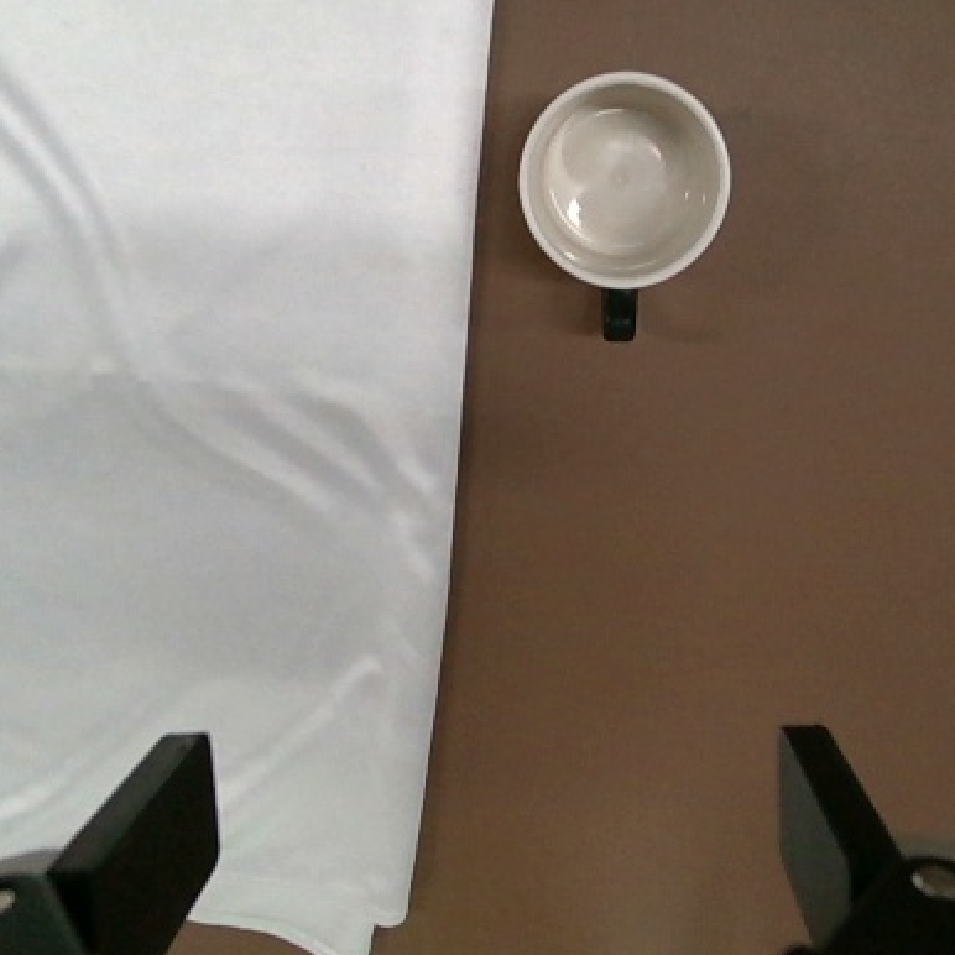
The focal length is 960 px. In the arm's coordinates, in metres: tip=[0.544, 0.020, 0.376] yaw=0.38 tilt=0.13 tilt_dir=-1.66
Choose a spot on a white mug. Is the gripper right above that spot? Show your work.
White mug: pixel (624, 174)
Spot straight below the gripper: (574, 347)
Offset right in the image: about 0.028 m
Offset up in the image: about 0.093 m
Image right, in the arm's axes = (cos(yaw), sin(yaw)) = (cos(0.38), sin(0.38)) = (0.929, 0.371)
Image up, in the arm's axes = (-sin(yaw), cos(yaw)) = (-0.371, 0.929)
Move = offset right * image right + offset up * image up = 0.028 * (0.929, 0.371) + 0.093 * (-0.371, 0.929) = (-0.008, 0.097) m
Goal = tip + move = (0.544, 0.020) + (-0.008, 0.097) = (0.536, 0.117) m
Length of the move = sqrt((-0.008)^2 + 0.097^2) = 0.097 m
Lined up (within 0.02 m)? 0.097 >= 0.02, so no
